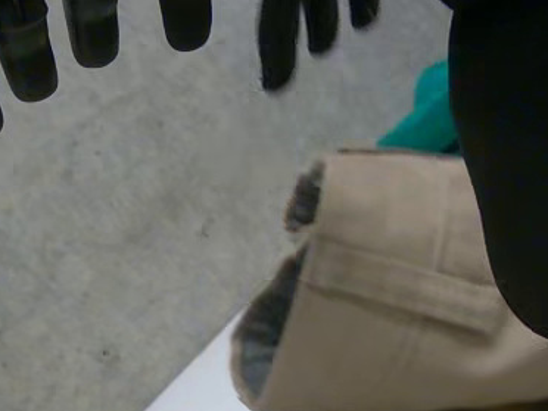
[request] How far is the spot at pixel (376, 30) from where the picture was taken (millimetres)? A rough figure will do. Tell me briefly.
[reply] About 1070mm from the camera.
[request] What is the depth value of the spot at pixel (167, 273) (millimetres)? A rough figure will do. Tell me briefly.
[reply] It's roughly 682mm from the lens.
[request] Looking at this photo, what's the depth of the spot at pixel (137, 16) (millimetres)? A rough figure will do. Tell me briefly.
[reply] That's 765mm.
